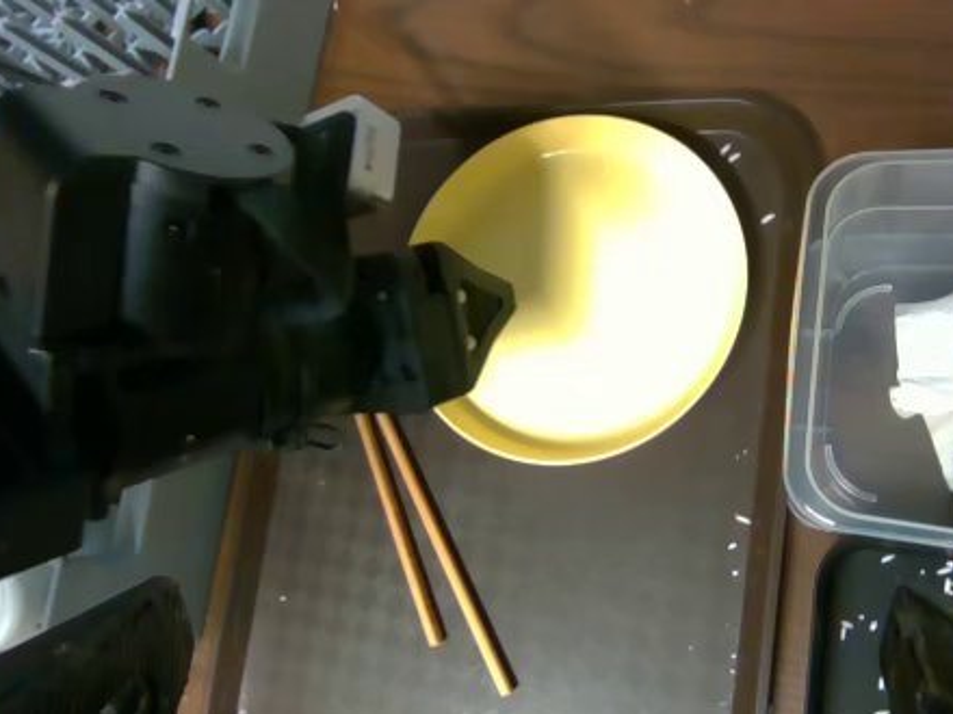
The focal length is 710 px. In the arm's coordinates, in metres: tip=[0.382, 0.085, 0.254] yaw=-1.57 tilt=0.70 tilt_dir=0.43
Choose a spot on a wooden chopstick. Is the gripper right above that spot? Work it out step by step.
Wooden chopstick: at (414, 574)
Where the gripper would land: (707, 561)
Gap right in the image ≈ -0.153 m
Gap up in the image ≈ -0.010 m
Image right, in the arm's axes = (cos(yaw), sin(yaw)) = (cos(-1.57), sin(-1.57)) = (0.001, -1.000)
Image up, in the arm's axes = (-sin(yaw), cos(yaw)) = (1.000, 0.001)
Move = gap right × image right + gap up × image up = -0.153 × (0.001, -1.000) + (-0.010) × (1.000, 0.001) = (-0.010, 0.153) m
Goal = tip + move = (0.382, 0.085) + (-0.010, 0.153) = (0.372, 0.238) m
Distance to move = √((-0.010)² + 0.153²) = 0.153 m
Lined up (within 0.02 m)? 0.153 ≥ 0.02, so no
